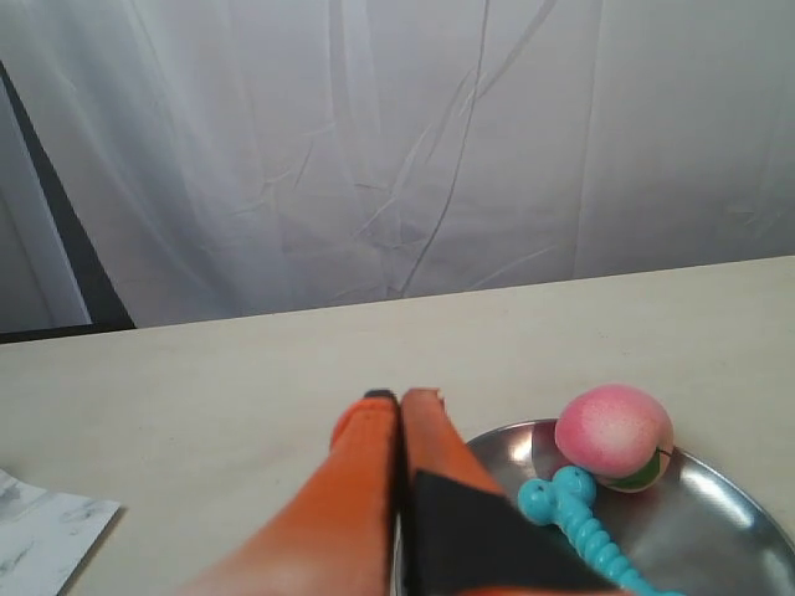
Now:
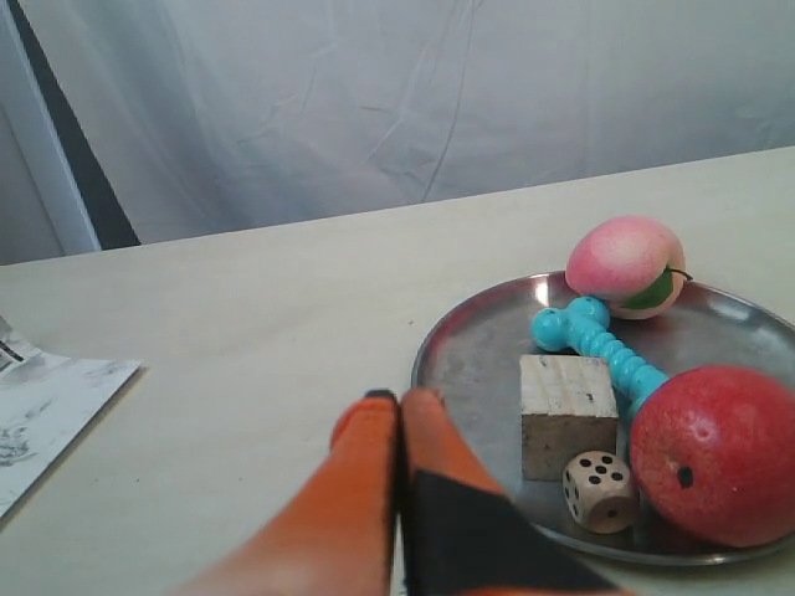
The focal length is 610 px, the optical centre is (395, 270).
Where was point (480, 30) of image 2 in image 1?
[479, 117]
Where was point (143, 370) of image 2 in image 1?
[122, 512]
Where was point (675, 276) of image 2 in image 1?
[662, 456]
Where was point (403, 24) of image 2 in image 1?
[402, 109]
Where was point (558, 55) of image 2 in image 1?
[556, 144]
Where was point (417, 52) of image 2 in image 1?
[416, 136]
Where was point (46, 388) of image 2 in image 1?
[22, 531]
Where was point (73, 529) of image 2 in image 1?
out of view
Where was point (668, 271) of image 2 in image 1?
[657, 453]
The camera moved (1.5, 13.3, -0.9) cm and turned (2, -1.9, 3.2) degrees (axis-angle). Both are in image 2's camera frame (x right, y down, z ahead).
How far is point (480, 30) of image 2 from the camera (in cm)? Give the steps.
Match in image 1: (479, 117)
Lens distortion: small
Without the rotation = (479, 117) rotated by (-2, 1.9, -3.2) degrees = (491, 134)
Disparity in y = 134 - 30 = 104 px
Pixels from centre = 134 - 270 = -136 px
Depth = (focal length * move down - pixels from centre * move ahead) / disparity = (610 * 13.3 - (-136) * (-0.9)) / 104 = (8113 - 122.4) / 104 = 7990.6 / 104 = 76.8 cm
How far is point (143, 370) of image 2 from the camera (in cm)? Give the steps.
Match in image 1: (122, 512)
Lens distortion: small
Without the rotation = (122, 512) rotated by (-2, 1.9, -3.2) degrees = (157, 548)
Disparity in y = 548 - 370 = 178 px
Pixels from centre = 548 - 270 = 278 px
Depth = (focal length * move down - pixels from centre * move ahead) / disparity = (610 * 13.3 - 278 * (-0.9)) / 178 = (8113 - (-250.2)) / 178 = 8363.2 / 178 = 47.0 cm
